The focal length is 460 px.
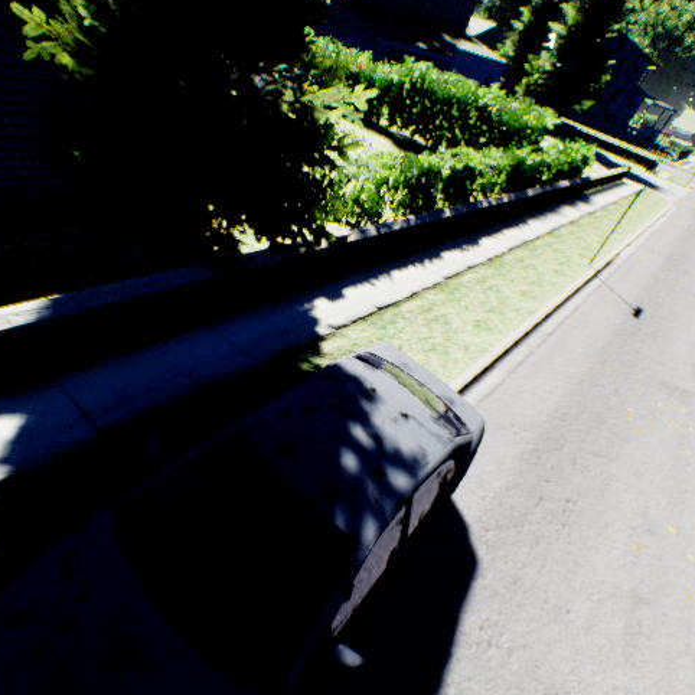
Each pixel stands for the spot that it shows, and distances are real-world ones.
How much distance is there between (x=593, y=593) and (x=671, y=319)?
10.9 m

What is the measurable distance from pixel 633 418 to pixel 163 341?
8.20m

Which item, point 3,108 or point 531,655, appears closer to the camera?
point 531,655

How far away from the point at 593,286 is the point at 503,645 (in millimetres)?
11780

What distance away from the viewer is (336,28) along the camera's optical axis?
32.4 meters

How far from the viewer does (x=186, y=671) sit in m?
2.61

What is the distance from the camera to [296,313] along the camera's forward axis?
308 inches

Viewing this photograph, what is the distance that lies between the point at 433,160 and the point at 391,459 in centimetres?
1062

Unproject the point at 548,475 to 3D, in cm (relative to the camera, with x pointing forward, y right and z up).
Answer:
(667, 287, -185)

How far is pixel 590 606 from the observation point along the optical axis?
5124 millimetres

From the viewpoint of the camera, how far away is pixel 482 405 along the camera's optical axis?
7526 mm

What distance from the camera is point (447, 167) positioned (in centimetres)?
1232

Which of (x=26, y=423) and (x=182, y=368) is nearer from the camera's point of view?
(x=26, y=423)

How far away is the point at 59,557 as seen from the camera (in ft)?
9.45

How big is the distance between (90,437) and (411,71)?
21184mm

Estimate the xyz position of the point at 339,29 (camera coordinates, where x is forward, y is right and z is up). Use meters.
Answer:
(33.11, -0.64, 21.83)

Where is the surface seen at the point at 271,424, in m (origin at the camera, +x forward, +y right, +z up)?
(3.60, -0.60, -0.62)

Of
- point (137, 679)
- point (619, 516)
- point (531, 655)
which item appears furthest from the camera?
point (619, 516)

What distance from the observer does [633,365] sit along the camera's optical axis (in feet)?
34.0

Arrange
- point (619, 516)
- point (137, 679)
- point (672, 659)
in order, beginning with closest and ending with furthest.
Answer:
point (137, 679)
point (672, 659)
point (619, 516)

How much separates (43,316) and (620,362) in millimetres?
10698

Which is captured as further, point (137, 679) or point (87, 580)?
point (87, 580)

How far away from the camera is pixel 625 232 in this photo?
19.8 meters
